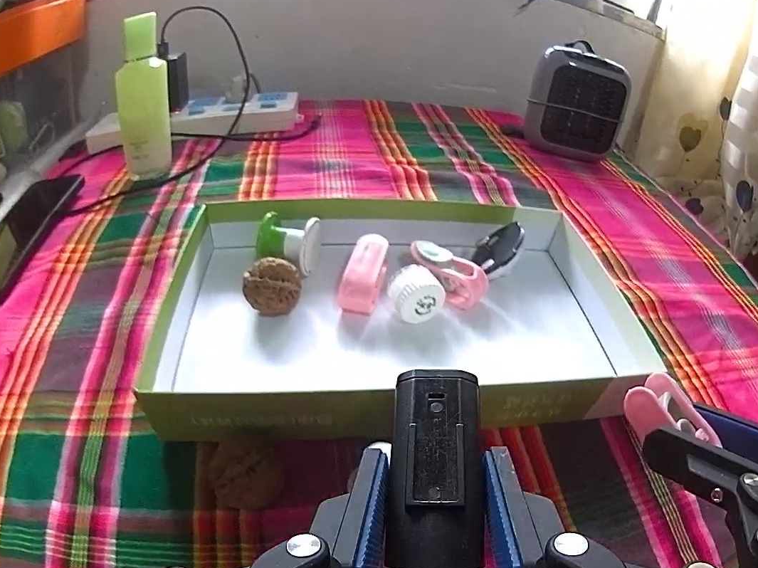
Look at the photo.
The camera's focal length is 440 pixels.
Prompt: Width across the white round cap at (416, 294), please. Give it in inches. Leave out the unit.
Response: 1.2

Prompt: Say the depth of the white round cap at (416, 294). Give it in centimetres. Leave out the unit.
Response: 22.4

